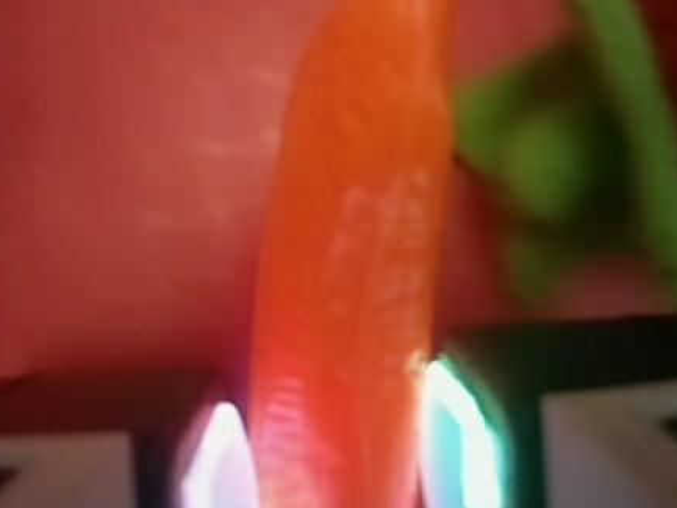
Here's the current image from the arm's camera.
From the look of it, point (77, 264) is 68 millimetres from the camera.
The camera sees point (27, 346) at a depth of 68 millimetres.
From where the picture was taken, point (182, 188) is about 68 millimetres away.
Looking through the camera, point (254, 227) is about 68 millimetres away.
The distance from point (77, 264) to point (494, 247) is 55 millimetres.
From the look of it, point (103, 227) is 68 millimetres from the camera.
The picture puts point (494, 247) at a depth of 68 millimetres.
